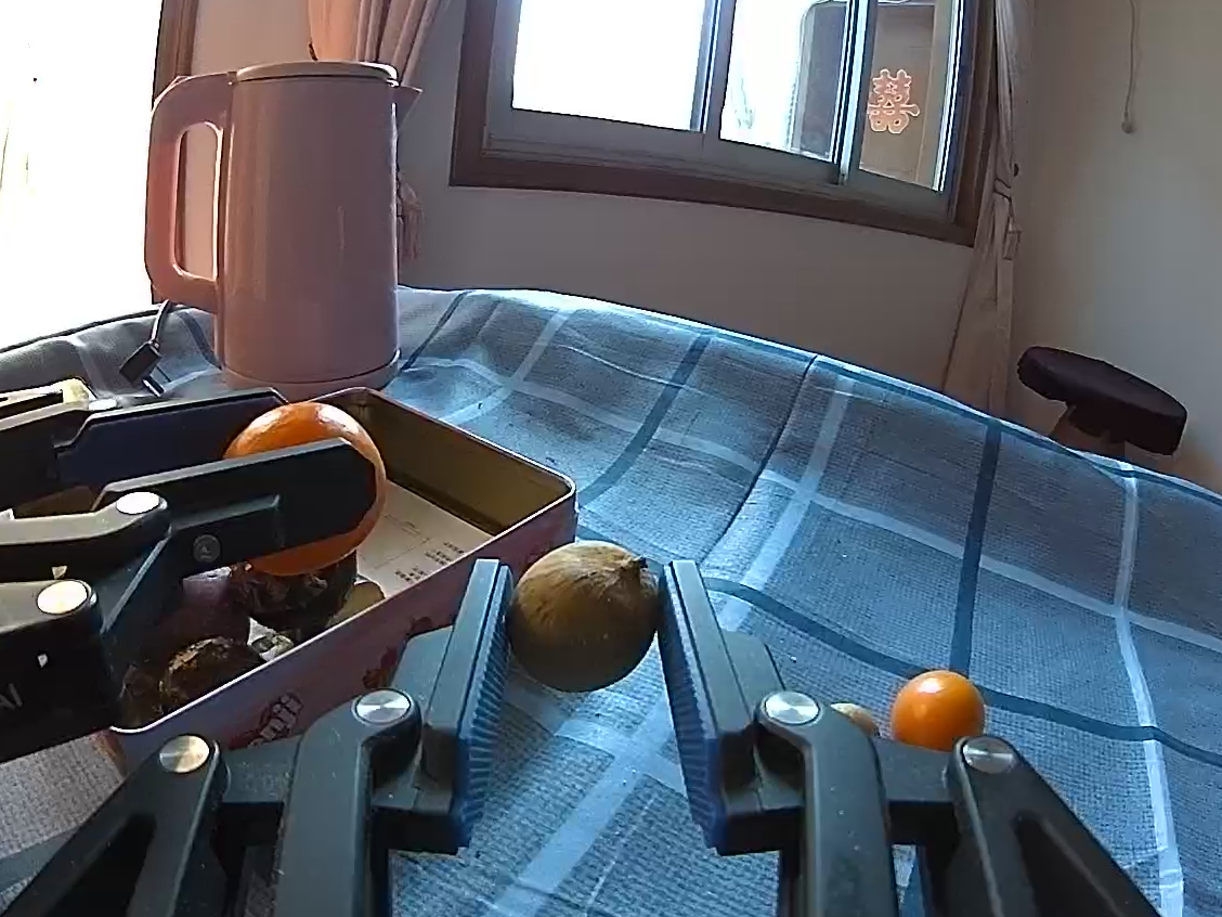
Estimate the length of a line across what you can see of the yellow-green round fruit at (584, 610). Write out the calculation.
Physical span ≈ 2.6 cm
Endpoints: (584, 542), (584, 691)
Span in the image = 691 - 542 = 149 px
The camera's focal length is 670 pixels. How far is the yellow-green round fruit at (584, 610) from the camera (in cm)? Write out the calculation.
Depth = focal length · physical span / span in the image = 670 · 2.6 / 149 = 11.7 cm
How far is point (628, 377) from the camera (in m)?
0.439
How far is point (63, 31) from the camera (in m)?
0.755
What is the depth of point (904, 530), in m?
0.328
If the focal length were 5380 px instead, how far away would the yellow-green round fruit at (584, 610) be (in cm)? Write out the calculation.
Depth = focal length · physical span / span in the image = 5380 · 2.6 / 149 = 93.9 cm
